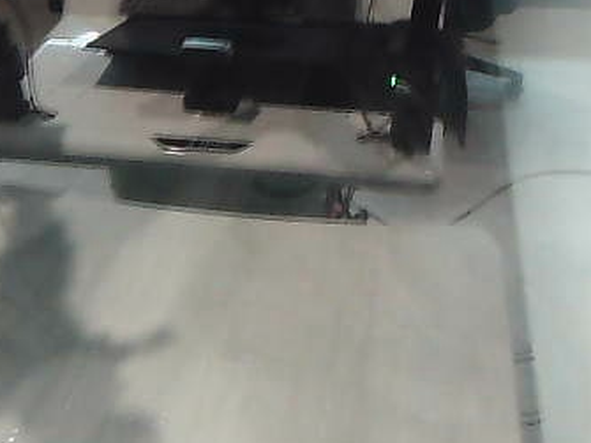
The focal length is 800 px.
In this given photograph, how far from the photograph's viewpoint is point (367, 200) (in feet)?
3.580

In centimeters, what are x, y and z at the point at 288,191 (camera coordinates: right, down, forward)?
(-1.0, -4.2, 111.4)

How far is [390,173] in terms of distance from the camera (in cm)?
111.4

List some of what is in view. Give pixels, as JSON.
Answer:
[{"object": "glass", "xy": [325, 274]}]

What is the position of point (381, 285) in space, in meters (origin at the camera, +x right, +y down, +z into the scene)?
(0.101, 0.074, 0.950)

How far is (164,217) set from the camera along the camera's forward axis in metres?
1.062

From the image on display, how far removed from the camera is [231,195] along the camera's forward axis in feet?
3.620

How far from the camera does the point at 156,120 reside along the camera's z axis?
1.229m

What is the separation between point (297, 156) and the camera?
45.46 inches

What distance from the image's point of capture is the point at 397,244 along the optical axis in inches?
39.64

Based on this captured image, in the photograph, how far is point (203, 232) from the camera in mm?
1038
